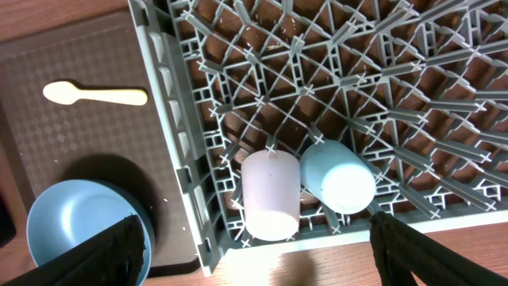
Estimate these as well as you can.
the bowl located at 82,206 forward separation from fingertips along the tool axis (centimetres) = 26.6
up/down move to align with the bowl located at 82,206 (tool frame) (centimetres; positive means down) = +20.1
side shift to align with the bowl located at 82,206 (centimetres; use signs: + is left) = +28.1
